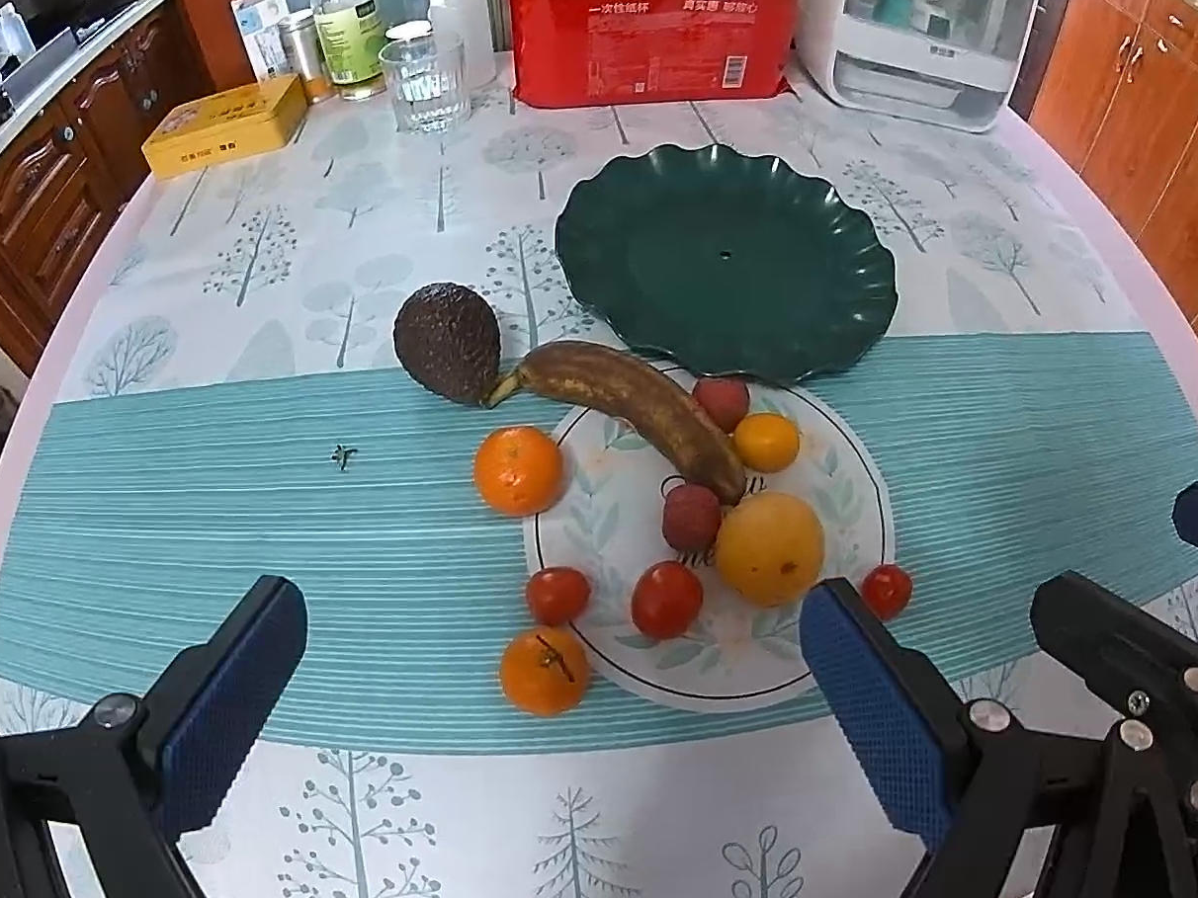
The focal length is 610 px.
Q1. Imagine a barrier running down the right edge of the frame. Which would be nearer to it sideways, the dark avocado or the yellow-orange fruit at 770,545?
A1. The yellow-orange fruit

Q2. If a robot misplaced the brown banana onto the dark avocado's location, which direction in the image fixes it, right or left?
A2. Right

